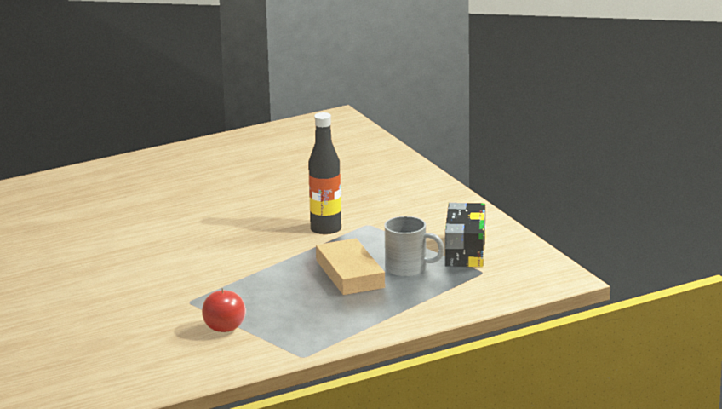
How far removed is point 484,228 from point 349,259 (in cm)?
27.2

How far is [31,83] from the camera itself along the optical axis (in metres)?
6.922

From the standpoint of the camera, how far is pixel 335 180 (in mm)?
4243

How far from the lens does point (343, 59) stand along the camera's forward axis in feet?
18.114

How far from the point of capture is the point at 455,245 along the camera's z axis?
412.5 centimetres

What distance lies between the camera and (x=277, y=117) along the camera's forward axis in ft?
18.018

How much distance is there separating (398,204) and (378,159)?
22.2cm

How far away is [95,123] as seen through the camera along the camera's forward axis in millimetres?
6611

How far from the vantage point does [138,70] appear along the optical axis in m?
7.003

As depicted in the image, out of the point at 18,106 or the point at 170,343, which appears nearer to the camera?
the point at 170,343

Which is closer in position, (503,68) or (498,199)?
(498,199)

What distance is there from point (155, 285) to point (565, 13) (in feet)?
11.525

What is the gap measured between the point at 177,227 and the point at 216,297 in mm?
456

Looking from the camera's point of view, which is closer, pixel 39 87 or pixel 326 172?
pixel 326 172

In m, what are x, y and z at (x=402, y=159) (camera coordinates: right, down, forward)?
(0.084, -0.091, 4.599)

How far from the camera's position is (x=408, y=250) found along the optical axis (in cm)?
409.2

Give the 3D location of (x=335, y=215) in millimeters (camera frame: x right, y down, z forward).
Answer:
(-49, 20, 4272)

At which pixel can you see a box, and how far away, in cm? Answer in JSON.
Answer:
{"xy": [465, 234], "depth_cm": 411.4}
